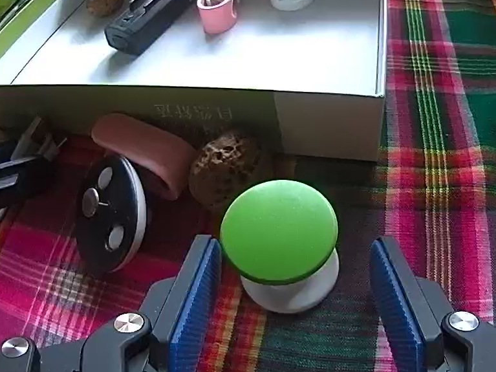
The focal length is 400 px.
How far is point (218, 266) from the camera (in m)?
0.117
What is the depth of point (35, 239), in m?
0.149
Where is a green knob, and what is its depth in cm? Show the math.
Pixel: (280, 232)
Endpoints: (239, 272), (336, 215)
Size in the image = sqrt((336 - 239)**2 + (272 - 215)**2) = 113 px
True size ~ 3.1 cm
Depth = focal length * true size / size in the image = 400 * 3.1 / 113 = 11.0 cm
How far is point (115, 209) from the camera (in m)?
0.132
